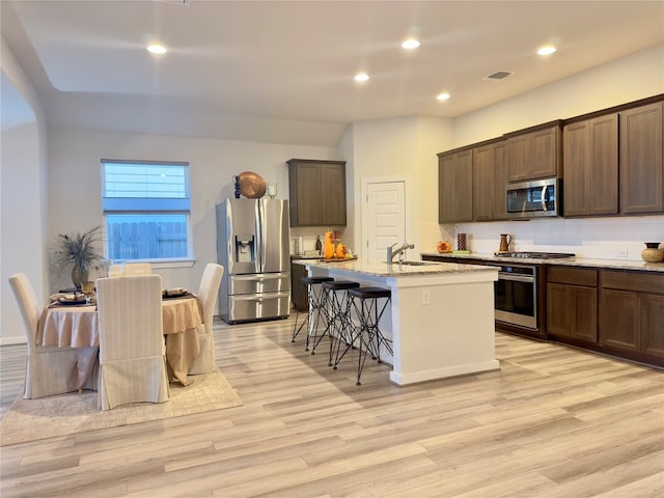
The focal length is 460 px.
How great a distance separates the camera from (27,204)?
543 centimetres

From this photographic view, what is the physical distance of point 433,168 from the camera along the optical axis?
7141 mm

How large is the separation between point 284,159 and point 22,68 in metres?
3.70

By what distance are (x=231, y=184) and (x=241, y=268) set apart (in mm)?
1489

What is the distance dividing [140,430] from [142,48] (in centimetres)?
328

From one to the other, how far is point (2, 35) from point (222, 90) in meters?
2.20

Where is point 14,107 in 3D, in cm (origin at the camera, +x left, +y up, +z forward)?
(337, 150, 485)

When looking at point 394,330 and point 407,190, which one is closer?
point 394,330

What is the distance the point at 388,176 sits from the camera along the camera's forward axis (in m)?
7.09

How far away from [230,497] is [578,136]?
4.74m

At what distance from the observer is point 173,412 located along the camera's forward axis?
3.19 meters

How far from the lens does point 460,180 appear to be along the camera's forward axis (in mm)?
6652

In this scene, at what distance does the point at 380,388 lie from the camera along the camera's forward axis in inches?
141

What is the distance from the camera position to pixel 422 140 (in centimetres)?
703

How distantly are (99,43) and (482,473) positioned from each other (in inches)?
174

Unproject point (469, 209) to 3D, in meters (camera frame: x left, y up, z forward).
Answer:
(-1.95, 0.57, 6.49)

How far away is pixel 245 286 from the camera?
643cm

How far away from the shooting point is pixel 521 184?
5.55 metres

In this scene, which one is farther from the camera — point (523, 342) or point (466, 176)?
point (466, 176)

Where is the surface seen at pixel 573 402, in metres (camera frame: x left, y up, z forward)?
(-1.70, -1.08, 3.22)

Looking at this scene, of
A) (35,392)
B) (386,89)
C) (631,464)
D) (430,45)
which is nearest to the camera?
(631,464)

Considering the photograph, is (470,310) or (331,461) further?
(470,310)

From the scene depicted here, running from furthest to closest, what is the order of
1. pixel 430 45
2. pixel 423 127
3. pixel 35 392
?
1. pixel 423 127
2. pixel 430 45
3. pixel 35 392
